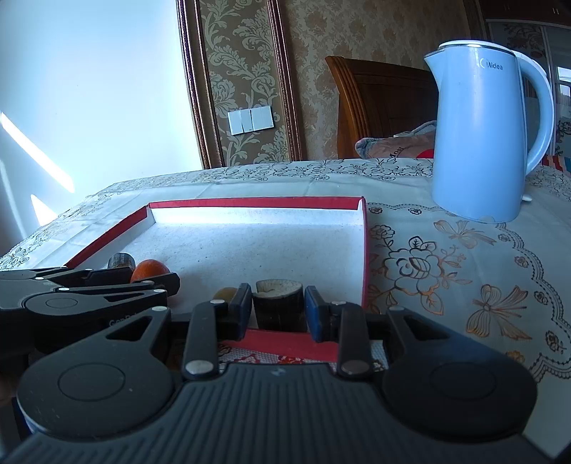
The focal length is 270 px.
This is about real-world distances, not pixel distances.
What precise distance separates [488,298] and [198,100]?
0.955 meters

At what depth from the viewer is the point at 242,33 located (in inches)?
31.95

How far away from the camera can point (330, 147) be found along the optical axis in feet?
3.967

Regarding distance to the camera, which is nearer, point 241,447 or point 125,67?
point 241,447

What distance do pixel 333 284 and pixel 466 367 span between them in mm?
171

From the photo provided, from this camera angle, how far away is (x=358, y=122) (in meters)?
1.073

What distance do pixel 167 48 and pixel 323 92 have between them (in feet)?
2.317

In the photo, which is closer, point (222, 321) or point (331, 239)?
point (222, 321)

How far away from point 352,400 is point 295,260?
0.695 feet

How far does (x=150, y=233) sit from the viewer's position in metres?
0.360

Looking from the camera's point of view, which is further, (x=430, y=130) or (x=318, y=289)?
(x=430, y=130)

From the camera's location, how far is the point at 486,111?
221mm

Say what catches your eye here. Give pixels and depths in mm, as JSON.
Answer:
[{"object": "patterned tablecloth", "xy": [445, 271], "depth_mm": 203}]

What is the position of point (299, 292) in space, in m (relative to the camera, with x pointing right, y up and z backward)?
(0.011, -0.035, -0.137)

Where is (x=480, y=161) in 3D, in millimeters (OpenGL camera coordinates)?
(248, 80, -248)

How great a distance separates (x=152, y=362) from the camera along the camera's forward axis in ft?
0.177

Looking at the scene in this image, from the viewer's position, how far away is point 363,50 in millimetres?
1117

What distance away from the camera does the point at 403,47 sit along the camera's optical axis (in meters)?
1.229
